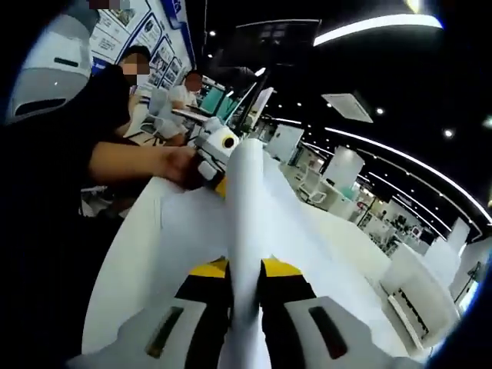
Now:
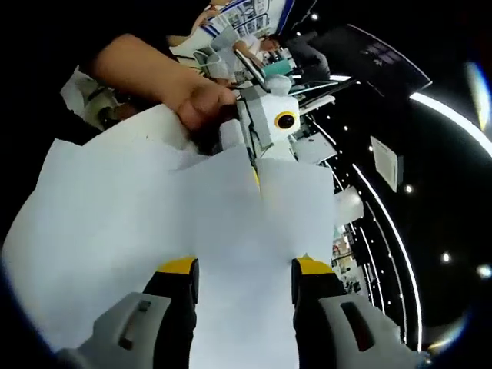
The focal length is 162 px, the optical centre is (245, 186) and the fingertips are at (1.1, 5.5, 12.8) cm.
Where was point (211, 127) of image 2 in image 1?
[192, 173]
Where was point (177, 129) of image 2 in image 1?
[174, 184]
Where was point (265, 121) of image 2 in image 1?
[218, 150]
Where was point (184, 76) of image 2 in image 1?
[157, 152]
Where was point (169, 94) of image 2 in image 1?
[153, 170]
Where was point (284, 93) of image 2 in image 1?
[217, 127]
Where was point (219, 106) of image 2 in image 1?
[189, 160]
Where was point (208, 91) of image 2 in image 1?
[177, 155]
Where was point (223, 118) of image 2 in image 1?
[196, 164]
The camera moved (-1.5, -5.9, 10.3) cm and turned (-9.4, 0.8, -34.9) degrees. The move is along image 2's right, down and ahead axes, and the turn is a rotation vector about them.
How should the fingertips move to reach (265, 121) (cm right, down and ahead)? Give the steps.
Same point in image 1: (218, 150)
Lens distortion: too large to triangulate
Estimated depth ~ 19.6 cm
Right of the camera ~ 2.6 cm
Down from the camera ~ -8.5 cm
From the fingertips = (right, down, depth) - fingertips = (2.6, -8.5, 19.6) - (1.1, 5.5, 12.8) = (1.5, -14.0, 6.8) cm
Between the fingers? no
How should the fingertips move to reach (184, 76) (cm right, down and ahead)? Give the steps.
Same point in image 1: (157, 152)
Lens distortion: too large to triangulate
Estimated depth ~ 18.5 cm
Right of the camera ~ -9.0 cm
Down from the camera ~ -16.2 cm
From the fingertips = (right, down, depth) - fingertips = (-9.0, -16.2, 18.5) - (1.1, 5.5, 12.8) = (-10.1, -21.7, 5.7) cm
Between the fingers? no
